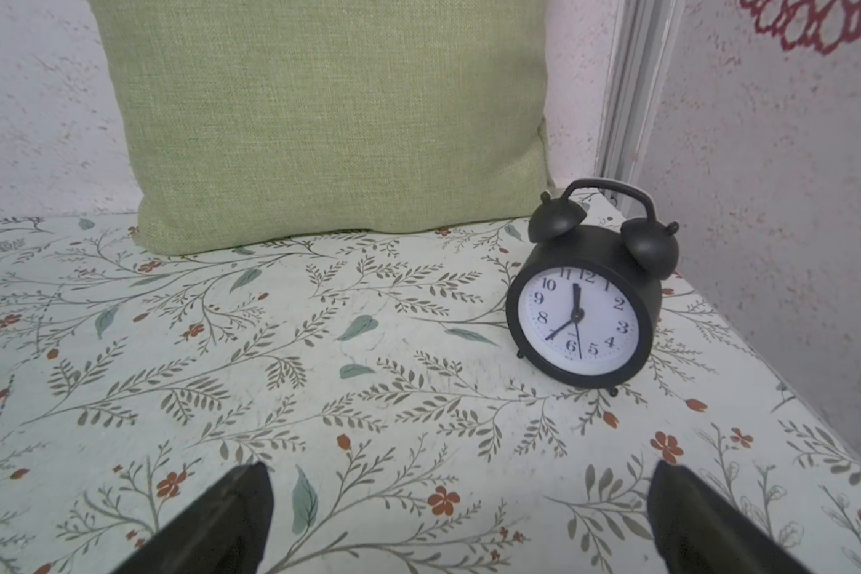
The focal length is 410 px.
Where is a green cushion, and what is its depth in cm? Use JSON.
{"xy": [322, 31], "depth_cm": 30.1}
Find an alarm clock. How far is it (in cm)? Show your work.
Location: (584, 288)
Edges: (524, 261), (660, 303)
Size in pixels = √((660 − 524)² + (303 − 261)²) = 142 px
True size ≈ 7.8 cm
Depth = focal length × true size ÷ size in pixels = 410 × 7.8 ÷ 142 = 22.5 cm
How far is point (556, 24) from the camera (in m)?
0.461
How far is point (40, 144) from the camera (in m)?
0.434
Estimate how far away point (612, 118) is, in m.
0.509
